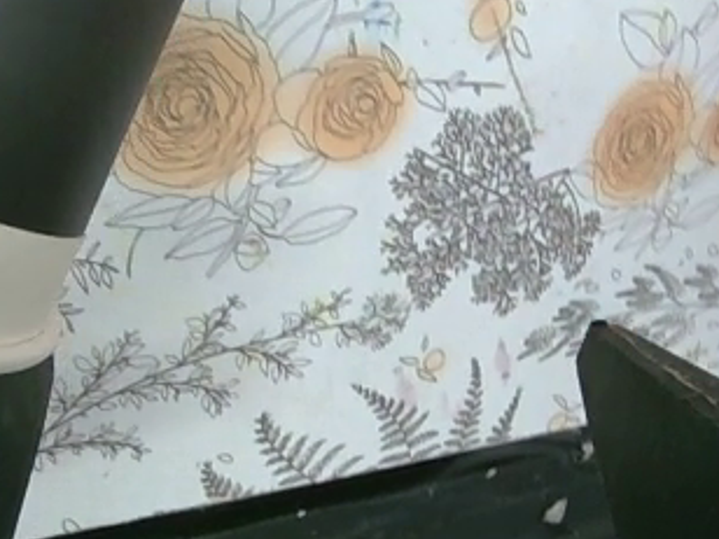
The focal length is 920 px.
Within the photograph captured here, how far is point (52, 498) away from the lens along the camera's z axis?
22.3cm

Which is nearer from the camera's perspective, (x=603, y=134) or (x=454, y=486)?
(x=603, y=134)

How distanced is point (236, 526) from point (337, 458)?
0.035 m

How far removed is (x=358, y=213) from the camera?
23.2 centimetres

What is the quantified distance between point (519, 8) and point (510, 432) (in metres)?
0.146

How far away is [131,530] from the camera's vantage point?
249 millimetres

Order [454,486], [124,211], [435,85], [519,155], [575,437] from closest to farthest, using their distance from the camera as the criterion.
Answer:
1. [124,211]
2. [435,85]
3. [519,155]
4. [454,486]
5. [575,437]

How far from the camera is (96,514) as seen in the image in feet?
0.764

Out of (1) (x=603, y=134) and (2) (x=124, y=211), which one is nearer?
(2) (x=124, y=211)

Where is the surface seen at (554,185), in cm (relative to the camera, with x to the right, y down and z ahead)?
(5.6, -2.4, 26.6)

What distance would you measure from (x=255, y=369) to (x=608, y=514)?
0.669ft

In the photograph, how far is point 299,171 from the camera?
0.711ft

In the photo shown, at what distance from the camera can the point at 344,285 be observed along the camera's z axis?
0.241 metres

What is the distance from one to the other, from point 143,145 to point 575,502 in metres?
0.243

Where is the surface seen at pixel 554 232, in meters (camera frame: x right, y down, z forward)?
(0.058, -0.011, 0.275)

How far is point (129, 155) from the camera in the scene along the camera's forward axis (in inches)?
7.54

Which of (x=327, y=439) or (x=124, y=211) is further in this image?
(x=327, y=439)

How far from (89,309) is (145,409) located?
3.5 cm

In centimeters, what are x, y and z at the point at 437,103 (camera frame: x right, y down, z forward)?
(1.9, -4.2, 22.9)

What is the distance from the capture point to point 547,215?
27.0 cm

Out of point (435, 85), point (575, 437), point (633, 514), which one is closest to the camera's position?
point (633, 514)

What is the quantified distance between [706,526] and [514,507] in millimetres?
242

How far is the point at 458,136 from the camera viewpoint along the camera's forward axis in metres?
0.238
